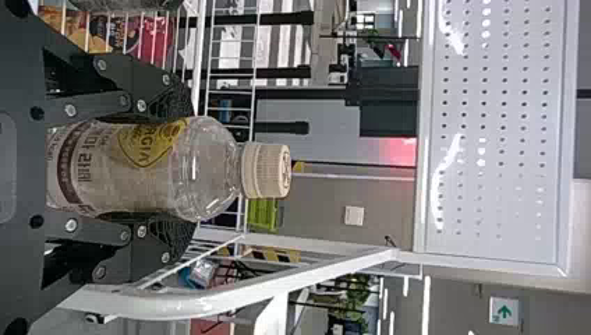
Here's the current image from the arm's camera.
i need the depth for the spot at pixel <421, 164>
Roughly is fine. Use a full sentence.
In this image, the depth of the spot at pixel <421, 164> is roughly 0.4 meters.

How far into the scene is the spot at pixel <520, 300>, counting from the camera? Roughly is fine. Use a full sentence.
The spot at pixel <520, 300> lies at roughly 2.5 meters from the camera.

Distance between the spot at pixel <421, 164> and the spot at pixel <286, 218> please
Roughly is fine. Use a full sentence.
Measured in 3D, the distance from the spot at pixel <421, 164> to the spot at pixel <286, 218> is 1.8 meters.

